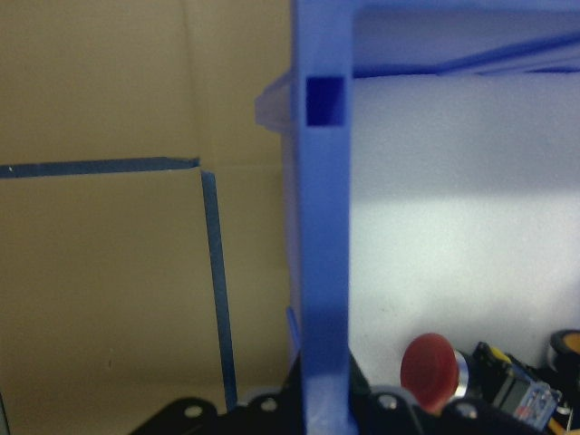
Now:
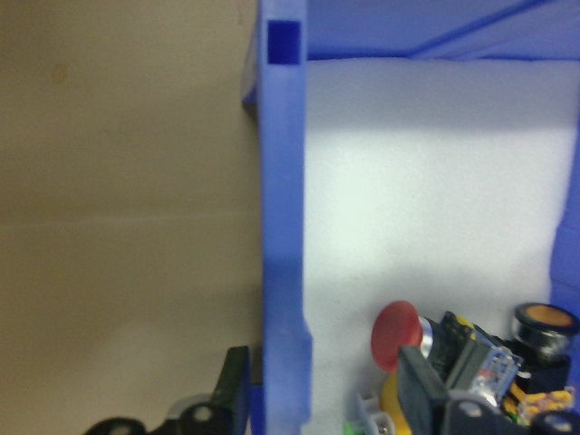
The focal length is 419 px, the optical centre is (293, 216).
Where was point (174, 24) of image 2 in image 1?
out of view
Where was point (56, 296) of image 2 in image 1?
out of view
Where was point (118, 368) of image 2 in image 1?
out of view
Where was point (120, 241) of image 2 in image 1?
out of view
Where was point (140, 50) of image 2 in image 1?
out of view
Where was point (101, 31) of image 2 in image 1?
out of view
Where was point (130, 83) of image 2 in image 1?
out of view
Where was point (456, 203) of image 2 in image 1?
out of view
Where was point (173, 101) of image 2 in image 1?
out of view
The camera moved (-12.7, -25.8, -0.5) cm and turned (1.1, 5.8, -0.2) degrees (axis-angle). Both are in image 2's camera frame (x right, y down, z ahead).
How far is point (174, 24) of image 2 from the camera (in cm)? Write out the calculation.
In image 1: out of view, so can't triangulate
Depth by eye: about 19.2 cm
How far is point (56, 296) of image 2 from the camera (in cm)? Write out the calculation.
In image 1: out of view, so can't triangulate
Depth by eye: about 20.9 cm
